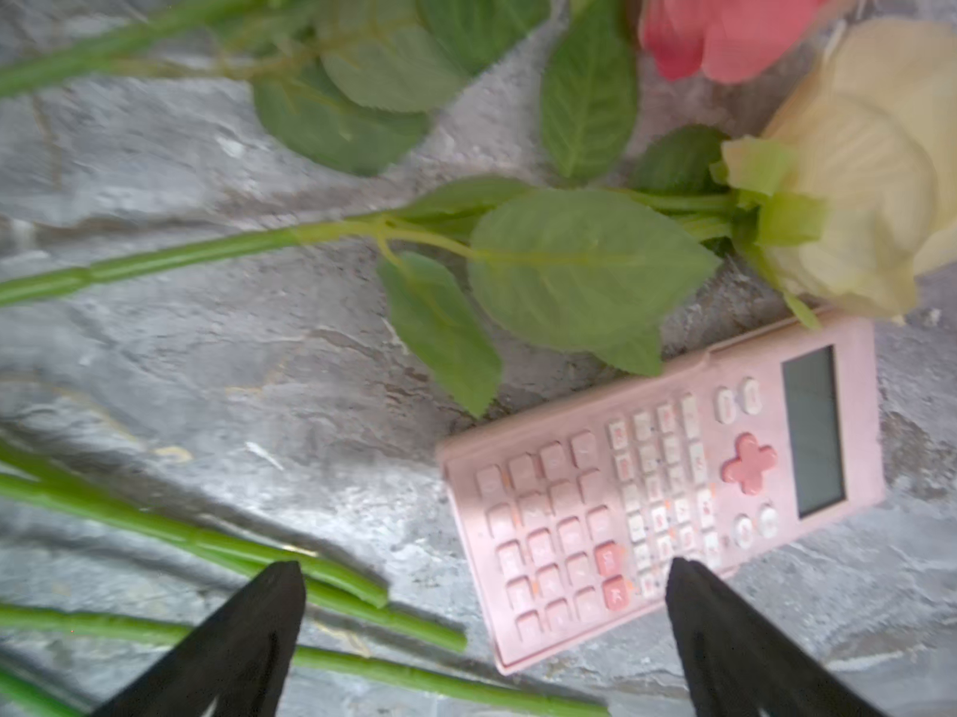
> To set a cup down as far from the pink rose near 726,38 as possible, which side of the image should it go on, right or left?
Left.
> To centre the pink calculator near 664,509 in a zoomed-in view, which direction should the view window pan, right or left?
Right.
> In the picture, is moving to the pink rose near 726,38 from the centre a move away from or towards the right edge?
Towards.
> If a loop walks image rows from top to bottom, which of the pink calculator near 664,509 or the pink rose near 726,38 does it hit last?
The pink calculator.
